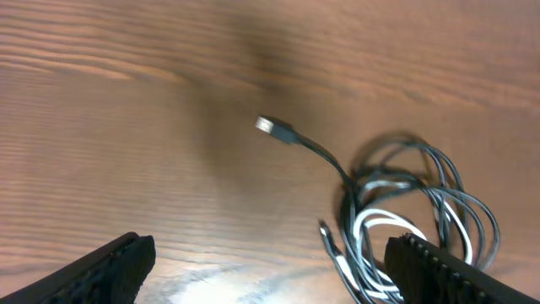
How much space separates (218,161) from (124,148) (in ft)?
0.305

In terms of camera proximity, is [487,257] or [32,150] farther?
[487,257]

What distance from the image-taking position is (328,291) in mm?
273

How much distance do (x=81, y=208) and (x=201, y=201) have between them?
0.367ft

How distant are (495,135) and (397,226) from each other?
0.549 feet

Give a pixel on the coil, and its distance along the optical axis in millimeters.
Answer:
[414,210], 296 millimeters

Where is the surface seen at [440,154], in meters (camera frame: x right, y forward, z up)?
(0.189, 0.306, -0.003)

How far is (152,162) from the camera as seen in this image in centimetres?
27.1

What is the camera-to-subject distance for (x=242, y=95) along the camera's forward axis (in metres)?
0.292

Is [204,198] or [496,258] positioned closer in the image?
[204,198]

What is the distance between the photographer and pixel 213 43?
298 mm

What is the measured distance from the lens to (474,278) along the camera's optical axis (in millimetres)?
66

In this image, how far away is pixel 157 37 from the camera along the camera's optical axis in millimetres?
291

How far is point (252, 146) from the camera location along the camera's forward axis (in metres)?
0.286

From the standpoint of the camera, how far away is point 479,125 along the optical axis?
0.321 m

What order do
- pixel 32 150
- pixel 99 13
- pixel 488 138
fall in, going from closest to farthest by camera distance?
pixel 32 150
pixel 99 13
pixel 488 138

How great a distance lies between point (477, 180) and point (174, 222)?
1.100 ft

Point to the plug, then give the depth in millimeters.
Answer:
[274,127], 284 millimeters

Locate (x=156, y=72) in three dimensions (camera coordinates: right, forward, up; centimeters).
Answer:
(-12.1, 28.6, 8.4)
